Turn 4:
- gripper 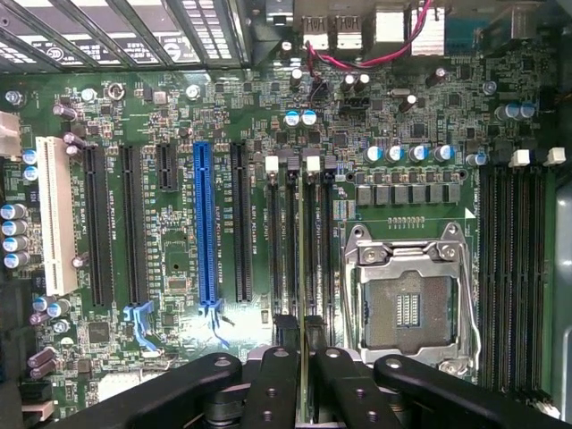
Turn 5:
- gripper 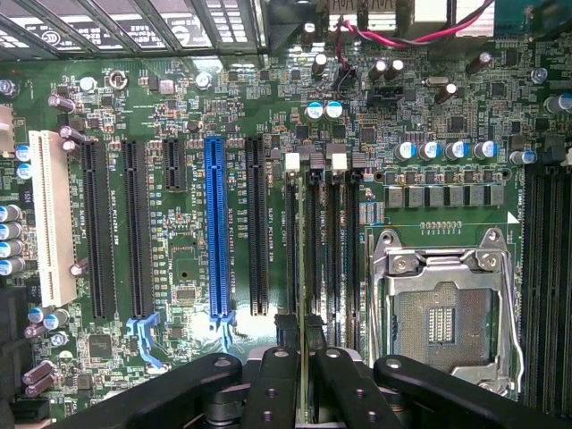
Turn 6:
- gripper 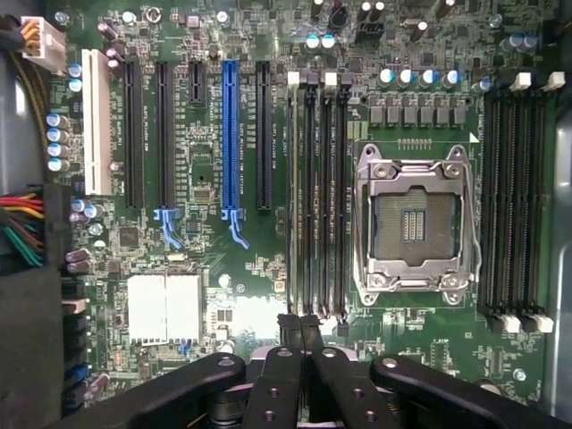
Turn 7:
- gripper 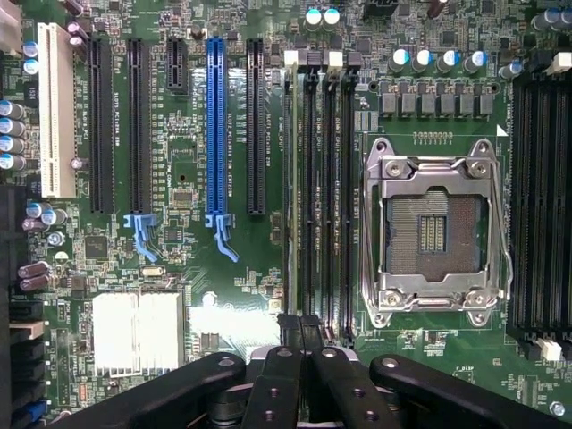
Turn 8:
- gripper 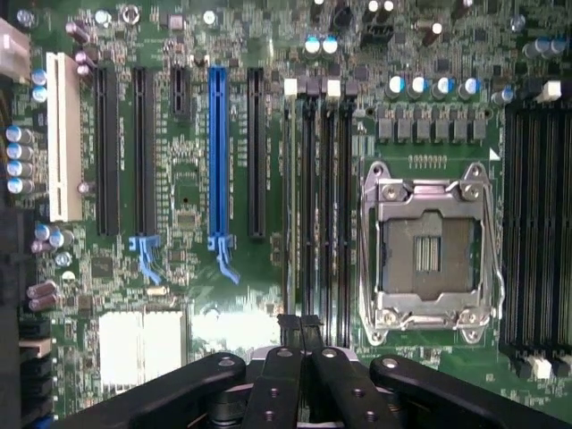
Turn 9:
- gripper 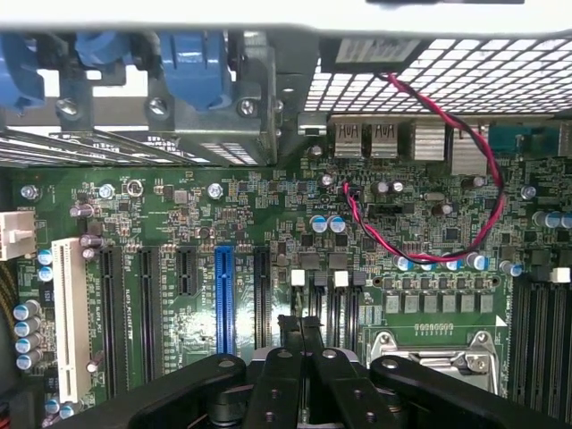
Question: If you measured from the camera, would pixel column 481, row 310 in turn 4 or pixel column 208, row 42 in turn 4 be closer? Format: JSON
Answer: {"result": "pixel column 208, row 42 in turn 4"}

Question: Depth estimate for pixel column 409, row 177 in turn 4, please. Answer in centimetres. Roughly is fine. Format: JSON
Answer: {"result_cm": 21}

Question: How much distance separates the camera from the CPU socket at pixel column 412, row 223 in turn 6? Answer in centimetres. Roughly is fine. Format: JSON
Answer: {"result_cm": 23}

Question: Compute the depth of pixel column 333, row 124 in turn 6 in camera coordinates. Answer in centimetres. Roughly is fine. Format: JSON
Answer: {"result_cm": 22}

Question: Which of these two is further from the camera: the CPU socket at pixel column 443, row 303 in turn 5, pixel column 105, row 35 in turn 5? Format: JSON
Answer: {"result": "CPU socket at pixel column 443, row 303 in turn 5"}

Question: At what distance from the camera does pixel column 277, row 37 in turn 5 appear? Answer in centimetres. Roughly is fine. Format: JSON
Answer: {"result_cm": 18}

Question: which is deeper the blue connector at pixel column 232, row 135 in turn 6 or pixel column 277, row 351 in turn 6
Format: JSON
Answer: {"result": "blue connector at pixel column 232, row 135 in turn 6"}

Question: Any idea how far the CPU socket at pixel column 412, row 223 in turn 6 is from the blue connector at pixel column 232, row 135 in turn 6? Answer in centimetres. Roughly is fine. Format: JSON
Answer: {"result_cm": 13}

